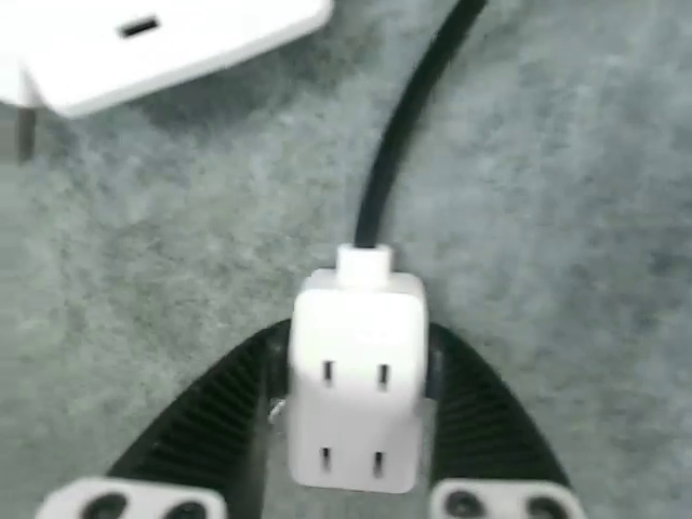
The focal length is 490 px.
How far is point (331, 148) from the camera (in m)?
0.104
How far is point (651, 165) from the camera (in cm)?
10.3
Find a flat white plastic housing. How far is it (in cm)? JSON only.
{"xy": [162, 42], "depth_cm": 7.6}
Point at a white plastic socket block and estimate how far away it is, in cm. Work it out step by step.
Pixel: (359, 378)
Edge pixels: (290, 366), (426, 370)
Size in the image = √((426 − 290)² + (370 − 366)²) = 136 px
Actual size ≈ 3.0 cm
Depth = focal length × actual size ÷ size in the image = 490 × 3.0 ÷ 136 = 10.8 cm
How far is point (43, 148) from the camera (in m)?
0.107
